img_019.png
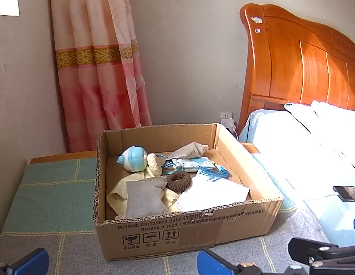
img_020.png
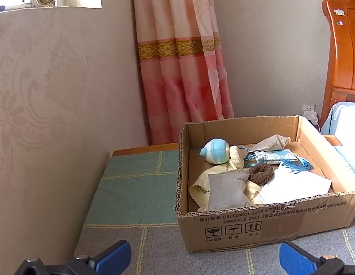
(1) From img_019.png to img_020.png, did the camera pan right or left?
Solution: left
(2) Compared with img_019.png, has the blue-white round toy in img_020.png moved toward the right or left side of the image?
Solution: right
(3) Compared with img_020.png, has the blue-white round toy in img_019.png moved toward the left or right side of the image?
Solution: left
